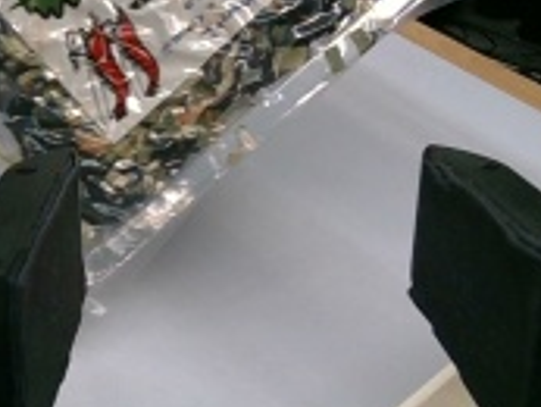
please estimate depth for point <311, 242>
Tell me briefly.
Roughly 31.9cm.
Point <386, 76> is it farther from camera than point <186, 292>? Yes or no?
yes
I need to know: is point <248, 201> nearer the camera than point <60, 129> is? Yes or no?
no
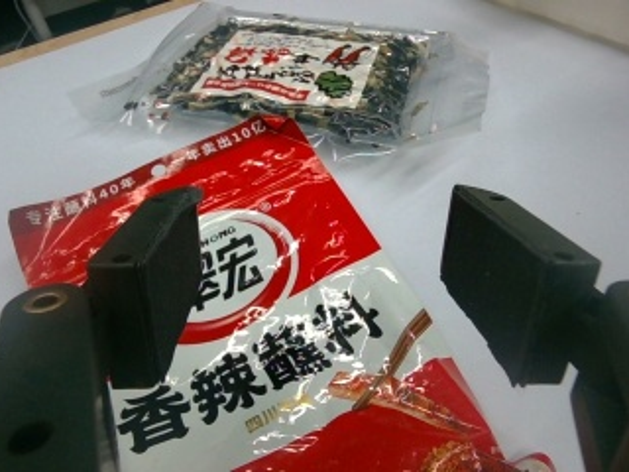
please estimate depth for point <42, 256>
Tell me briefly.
Roughly 19.9cm.
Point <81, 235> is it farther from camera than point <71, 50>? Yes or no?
no
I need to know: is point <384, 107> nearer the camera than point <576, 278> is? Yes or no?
no
